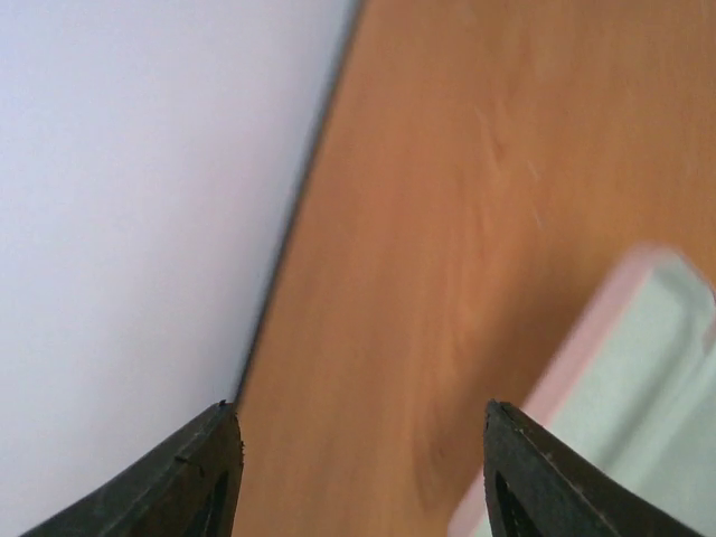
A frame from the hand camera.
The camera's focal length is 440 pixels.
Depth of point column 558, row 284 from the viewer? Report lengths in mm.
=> I'd say 270 mm.
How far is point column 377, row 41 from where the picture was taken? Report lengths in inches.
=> About 17.2 in from the camera.
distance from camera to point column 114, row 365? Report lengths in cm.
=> I'd estimate 34.2 cm.
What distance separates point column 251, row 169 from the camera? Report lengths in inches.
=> Maybe 16.4 in.
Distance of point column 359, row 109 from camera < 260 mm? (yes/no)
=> No
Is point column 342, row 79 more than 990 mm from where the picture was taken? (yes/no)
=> No
